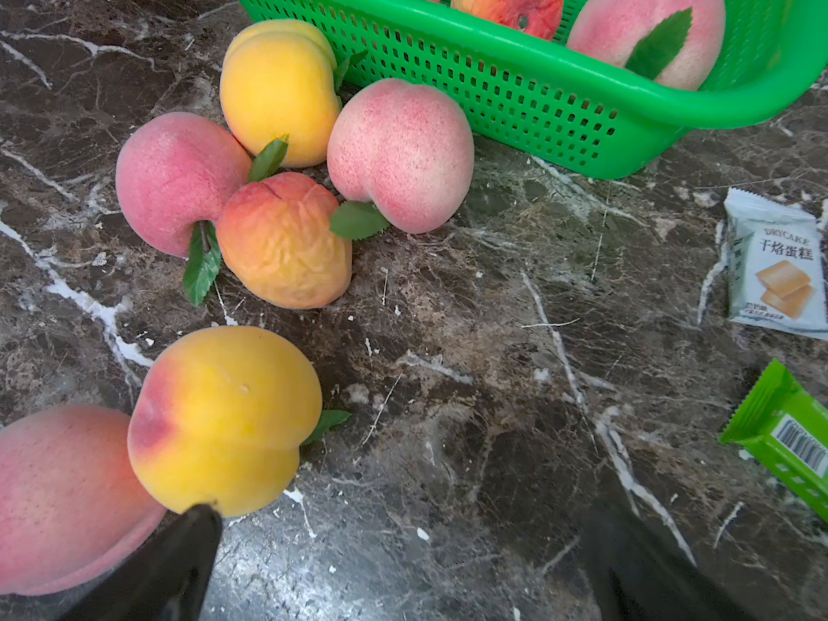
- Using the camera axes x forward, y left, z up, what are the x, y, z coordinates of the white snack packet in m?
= (0.223, -0.216, 0.020)
